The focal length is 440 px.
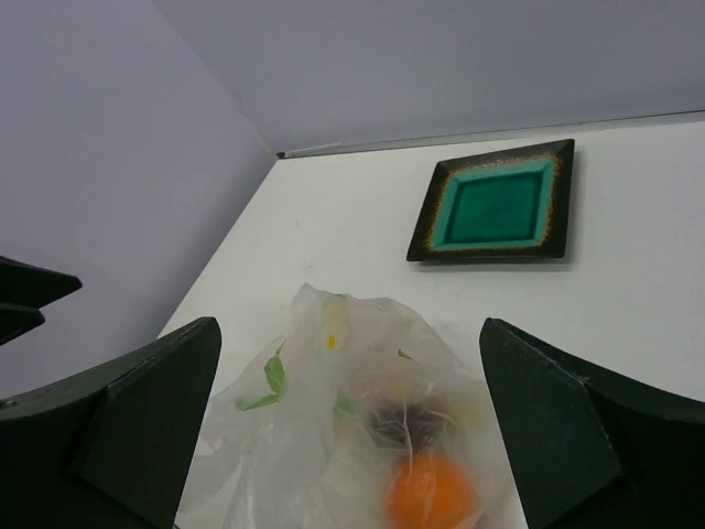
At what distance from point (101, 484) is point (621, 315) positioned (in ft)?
1.579

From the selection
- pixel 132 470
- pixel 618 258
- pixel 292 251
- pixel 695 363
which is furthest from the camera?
pixel 292 251

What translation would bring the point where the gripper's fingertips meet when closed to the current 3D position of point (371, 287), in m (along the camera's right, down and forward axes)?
(0.033, 0.014, 0.481)

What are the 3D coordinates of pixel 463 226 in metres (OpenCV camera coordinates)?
(0.156, -0.049, 0.589)

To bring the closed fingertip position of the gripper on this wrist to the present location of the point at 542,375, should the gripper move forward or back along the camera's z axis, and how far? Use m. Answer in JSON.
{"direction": "back", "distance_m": 0.051}

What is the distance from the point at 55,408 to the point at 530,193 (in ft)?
1.918

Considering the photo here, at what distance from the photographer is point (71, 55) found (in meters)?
0.736

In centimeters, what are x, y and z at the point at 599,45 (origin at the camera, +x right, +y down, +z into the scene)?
(33.2, -28.7, 56.7)

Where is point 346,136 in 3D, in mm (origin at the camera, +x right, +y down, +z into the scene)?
(-5, -273, 938)

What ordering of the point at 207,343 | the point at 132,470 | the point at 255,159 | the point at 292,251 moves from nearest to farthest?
the point at 132,470
the point at 207,343
the point at 292,251
the point at 255,159

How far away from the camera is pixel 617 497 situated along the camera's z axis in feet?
0.231

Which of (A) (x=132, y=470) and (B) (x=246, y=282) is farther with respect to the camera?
(B) (x=246, y=282)

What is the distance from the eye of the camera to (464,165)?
66.0 centimetres

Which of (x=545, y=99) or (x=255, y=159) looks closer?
(x=545, y=99)

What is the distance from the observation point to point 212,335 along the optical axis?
0.459 feet

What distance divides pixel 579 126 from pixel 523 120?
0.336 feet

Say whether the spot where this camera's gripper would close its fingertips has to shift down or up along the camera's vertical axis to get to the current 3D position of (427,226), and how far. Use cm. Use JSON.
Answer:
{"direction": "up", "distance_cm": 7.3}

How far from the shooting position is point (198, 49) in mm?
903

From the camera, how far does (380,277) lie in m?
0.632

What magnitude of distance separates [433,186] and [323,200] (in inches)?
9.23

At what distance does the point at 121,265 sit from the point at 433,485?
27.54 inches

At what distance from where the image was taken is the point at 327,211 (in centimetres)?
79.4

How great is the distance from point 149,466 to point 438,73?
2.413 ft

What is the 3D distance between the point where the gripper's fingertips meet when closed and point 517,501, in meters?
0.340

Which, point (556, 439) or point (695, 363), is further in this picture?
point (695, 363)

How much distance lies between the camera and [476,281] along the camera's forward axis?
54.6 cm

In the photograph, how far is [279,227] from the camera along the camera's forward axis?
0.838m
